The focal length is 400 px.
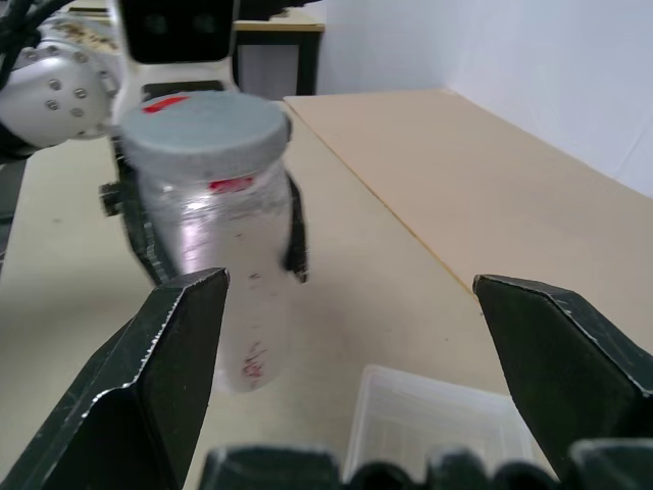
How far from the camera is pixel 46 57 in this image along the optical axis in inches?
8.49

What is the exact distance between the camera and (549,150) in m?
0.714

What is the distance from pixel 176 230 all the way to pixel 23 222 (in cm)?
36.5

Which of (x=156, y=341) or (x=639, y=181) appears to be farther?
(x=639, y=181)

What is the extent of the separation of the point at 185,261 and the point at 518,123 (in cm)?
83.9

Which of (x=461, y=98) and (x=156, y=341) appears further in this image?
(x=461, y=98)

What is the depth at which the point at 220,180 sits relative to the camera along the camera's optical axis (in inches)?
4.35

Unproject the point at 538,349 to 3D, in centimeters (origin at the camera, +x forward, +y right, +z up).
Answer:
(7.8, 4.2, -2.1)

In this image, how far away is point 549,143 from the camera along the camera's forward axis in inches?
29.34

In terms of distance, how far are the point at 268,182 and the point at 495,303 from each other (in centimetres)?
7.1

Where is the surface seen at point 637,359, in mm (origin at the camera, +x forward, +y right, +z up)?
(61, 49, -18)

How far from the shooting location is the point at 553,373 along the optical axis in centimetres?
7.3

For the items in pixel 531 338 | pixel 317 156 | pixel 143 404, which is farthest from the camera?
pixel 317 156

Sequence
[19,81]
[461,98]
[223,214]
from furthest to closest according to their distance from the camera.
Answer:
[461,98]
[19,81]
[223,214]

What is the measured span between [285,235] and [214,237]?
2.6cm

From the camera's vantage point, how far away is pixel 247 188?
11.7cm

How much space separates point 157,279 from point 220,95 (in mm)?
65

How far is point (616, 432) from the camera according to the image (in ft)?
0.200

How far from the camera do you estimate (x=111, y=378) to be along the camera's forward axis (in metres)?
0.058

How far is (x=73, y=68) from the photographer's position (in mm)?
221

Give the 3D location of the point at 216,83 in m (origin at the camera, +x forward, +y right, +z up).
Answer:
(0.181, -0.047, 0.072)

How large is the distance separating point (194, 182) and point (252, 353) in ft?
0.250

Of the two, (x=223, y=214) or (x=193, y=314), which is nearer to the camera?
(x=193, y=314)
